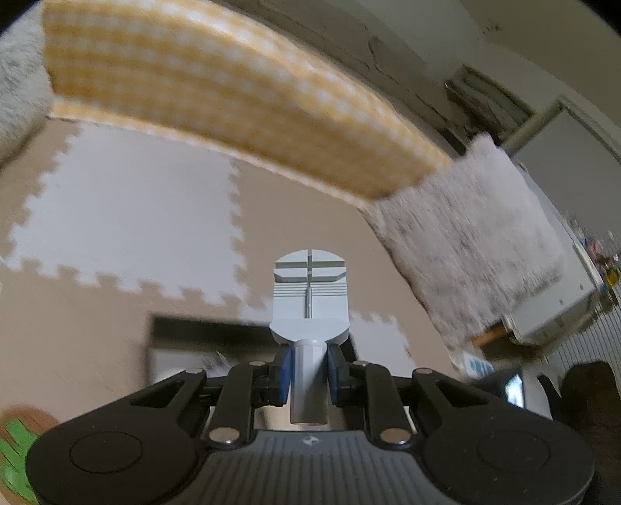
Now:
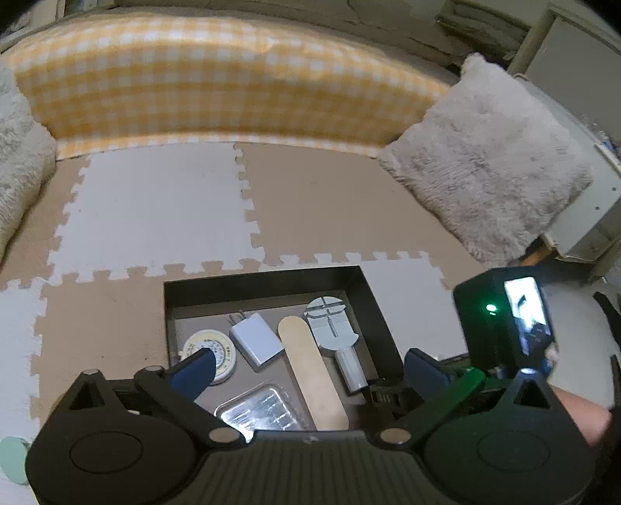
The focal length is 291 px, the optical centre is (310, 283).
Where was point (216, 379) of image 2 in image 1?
hidden
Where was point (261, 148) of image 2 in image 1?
[257, 172]
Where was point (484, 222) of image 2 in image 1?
[453, 298]
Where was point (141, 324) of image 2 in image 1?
[107, 346]
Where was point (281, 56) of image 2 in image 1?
[313, 86]
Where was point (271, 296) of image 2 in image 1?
[254, 345]
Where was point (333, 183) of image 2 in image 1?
[321, 229]
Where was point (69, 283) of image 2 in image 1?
[29, 272]
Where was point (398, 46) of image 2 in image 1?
[401, 100]
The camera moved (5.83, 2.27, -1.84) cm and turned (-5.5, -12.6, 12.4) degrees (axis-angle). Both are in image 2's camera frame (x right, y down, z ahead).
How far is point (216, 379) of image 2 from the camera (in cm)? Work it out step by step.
In image 1: hidden, so can't triangulate
Depth: about 24.0 cm
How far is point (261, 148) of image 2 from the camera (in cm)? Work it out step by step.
In image 1: (257, 172)
Lens distortion: too large to triangulate
Depth: about 49.8 cm
